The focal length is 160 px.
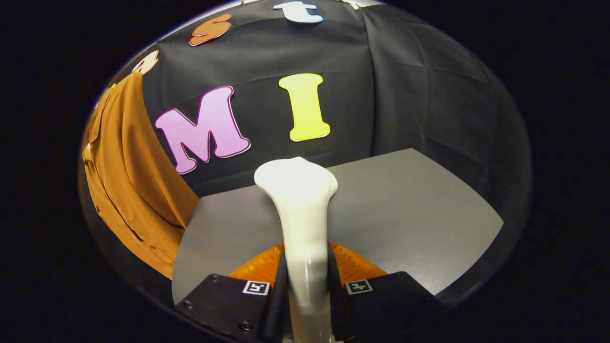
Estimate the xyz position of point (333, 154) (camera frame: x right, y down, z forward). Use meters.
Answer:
(0.123, -0.133, 0.740)

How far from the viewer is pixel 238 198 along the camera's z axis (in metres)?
0.270

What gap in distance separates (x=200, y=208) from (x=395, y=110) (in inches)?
32.85

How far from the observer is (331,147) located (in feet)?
2.353

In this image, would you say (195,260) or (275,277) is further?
(195,260)

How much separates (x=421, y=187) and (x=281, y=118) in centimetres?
54.8

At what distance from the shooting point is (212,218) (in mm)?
233

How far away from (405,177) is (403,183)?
0.021 m

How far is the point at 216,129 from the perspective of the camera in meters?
0.508

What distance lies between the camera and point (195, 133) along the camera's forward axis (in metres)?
0.480

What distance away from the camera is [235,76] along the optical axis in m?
0.416

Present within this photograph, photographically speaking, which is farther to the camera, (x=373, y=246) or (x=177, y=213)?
(x=177, y=213)

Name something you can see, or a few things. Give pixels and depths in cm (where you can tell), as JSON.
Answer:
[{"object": "shirt", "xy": [128, 186]}, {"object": "steamer", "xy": [301, 224]}, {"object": "grey table", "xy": [404, 205], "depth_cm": 18.9}]

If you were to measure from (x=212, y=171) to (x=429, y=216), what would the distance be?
73.1cm

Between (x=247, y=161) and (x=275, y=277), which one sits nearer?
(x=275, y=277)

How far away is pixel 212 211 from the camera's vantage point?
0.250m

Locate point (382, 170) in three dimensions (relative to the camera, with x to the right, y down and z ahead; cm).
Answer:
(13.7, -1.6, 26.5)

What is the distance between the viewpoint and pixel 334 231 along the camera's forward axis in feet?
0.598
